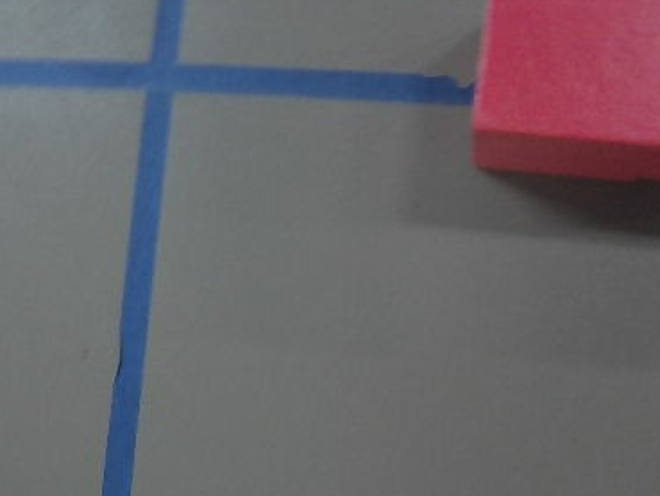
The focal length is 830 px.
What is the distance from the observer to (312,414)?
269mm

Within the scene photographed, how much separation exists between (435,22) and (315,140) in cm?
5.6

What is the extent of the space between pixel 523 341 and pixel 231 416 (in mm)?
97

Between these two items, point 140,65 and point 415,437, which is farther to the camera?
point 140,65

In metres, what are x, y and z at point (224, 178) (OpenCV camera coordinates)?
(-0.036, -0.024, 0.280)

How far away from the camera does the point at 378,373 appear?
267 mm

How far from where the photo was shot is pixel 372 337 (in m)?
0.27

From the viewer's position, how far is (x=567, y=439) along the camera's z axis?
25.6 cm

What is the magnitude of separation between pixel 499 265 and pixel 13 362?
16.7 centimetres

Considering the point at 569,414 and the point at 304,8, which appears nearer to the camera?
the point at 569,414

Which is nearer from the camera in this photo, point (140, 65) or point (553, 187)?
point (553, 187)

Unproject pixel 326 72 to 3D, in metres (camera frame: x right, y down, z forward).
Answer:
(-0.001, -0.059, 0.278)

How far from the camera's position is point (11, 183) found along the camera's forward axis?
11.50 inches

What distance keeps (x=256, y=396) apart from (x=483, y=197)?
0.321 ft

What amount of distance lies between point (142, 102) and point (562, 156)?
0.468 feet

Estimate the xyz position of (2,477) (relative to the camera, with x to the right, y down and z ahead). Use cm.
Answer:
(-11.1, 7.7, 28.3)

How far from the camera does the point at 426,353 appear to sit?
0.27 metres

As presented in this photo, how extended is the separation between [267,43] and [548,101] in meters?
0.11

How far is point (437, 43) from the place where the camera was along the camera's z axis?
0.27 m

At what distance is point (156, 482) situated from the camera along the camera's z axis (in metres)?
0.28

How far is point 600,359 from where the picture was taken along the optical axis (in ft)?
0.84
